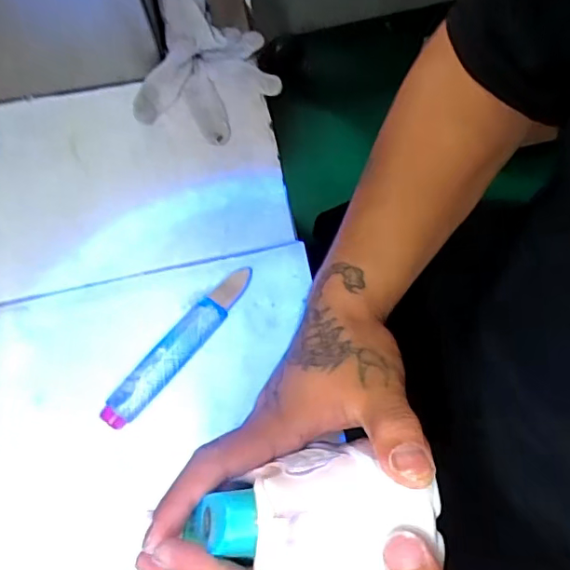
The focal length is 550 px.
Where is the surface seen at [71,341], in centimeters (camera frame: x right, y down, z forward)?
(-17.6, 4.7, 46.4)

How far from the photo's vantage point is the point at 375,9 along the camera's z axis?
136.3cm

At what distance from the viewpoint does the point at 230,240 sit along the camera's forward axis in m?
0.49

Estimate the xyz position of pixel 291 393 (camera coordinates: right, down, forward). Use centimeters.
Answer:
(0.3, 5.8, 28.8)

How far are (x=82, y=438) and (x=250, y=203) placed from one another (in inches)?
9.56

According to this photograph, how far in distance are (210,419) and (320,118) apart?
984 millimetres

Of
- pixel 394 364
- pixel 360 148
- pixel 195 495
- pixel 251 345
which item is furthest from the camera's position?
pixel 360 148

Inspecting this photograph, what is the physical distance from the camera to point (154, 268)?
0.48m

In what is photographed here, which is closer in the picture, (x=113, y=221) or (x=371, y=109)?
(x=113, y=221)

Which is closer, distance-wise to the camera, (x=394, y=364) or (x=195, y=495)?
(x=195, y=495)

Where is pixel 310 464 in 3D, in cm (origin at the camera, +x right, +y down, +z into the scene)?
(1.2, 8.3, 25.1)

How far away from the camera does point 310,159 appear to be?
122.0 cm

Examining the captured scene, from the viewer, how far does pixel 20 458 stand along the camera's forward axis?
43.9cm

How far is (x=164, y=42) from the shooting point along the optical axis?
53.5cm

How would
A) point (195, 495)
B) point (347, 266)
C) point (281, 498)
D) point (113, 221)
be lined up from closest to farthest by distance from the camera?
point (281, 498)
point (195, 495)
point (347, 266)
point (113, 221)

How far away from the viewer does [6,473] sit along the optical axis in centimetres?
43.3

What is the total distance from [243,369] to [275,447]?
172mm

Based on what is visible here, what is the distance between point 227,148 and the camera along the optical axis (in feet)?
1.70

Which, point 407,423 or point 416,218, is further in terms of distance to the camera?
point 416,218

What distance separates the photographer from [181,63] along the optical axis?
538 mm

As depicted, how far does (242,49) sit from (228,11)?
7.8 centimetres

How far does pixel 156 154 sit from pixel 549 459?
41.3 centimetres

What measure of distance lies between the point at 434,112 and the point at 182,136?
0.26 m
